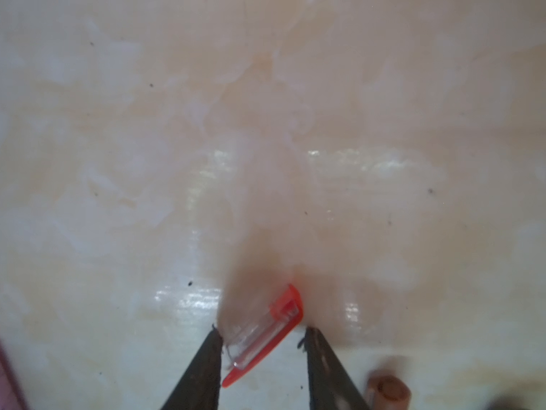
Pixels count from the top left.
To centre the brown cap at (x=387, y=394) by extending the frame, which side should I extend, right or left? right
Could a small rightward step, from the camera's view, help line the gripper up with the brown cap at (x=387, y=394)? yes
